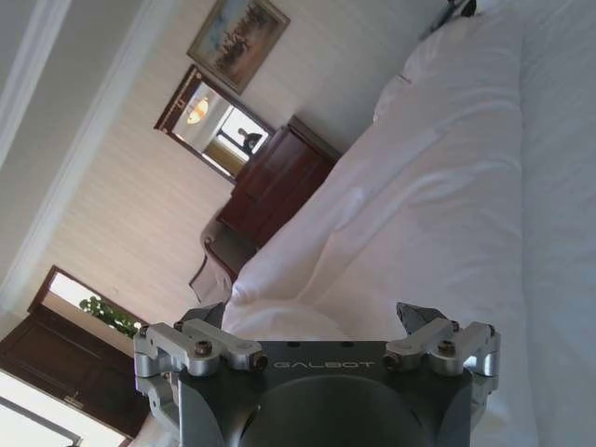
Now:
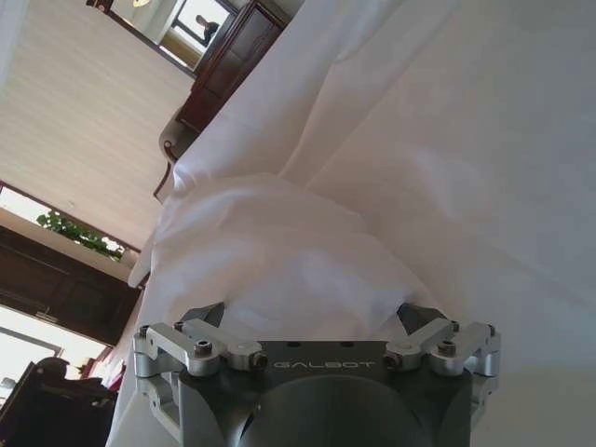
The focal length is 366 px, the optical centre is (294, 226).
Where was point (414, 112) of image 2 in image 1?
[374, 267]
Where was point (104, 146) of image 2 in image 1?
[151, 239]
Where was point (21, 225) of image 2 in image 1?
[65, 308]
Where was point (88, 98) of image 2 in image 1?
[143, 199]
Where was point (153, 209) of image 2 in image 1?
[186, 298]
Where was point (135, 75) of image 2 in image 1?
[184, 181]
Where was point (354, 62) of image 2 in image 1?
[345, 232]
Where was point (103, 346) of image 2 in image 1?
[123, 438]
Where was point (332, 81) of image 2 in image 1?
[333, 241]
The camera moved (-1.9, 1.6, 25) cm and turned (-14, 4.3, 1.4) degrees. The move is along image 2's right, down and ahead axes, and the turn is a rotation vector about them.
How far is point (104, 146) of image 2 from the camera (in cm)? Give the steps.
In image 1: (151, 239)
Lens distortion: small
With the camera's turn undone = (151, 239) rotated by (14, -4.3, -1.4) degrees = (114, 151)
Disparity in x = 114 − 104 = 10 px
Pixels from centre = 114 − 294 = -180 px
Depth = (focal length × move right − pixels from centre × move ahead) ÷ disparity = (366 × (-1.9) − (-180) × 25) ÷ 10 = (-695.4 − (-4500)) ÷ 10 = 3804.6 ÷ 10 = 380.5 cm
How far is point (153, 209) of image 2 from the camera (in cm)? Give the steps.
In image 1: (186, 298)
Lens distortion: small
With the camera's turn undone = (186, 298) rotated by (14, -4.3, -1.4) degrees = (158, 211)
Disparity in x = 158 − 153 = 5 px, too small to triangulate
Depth ≈ 430.1 cm
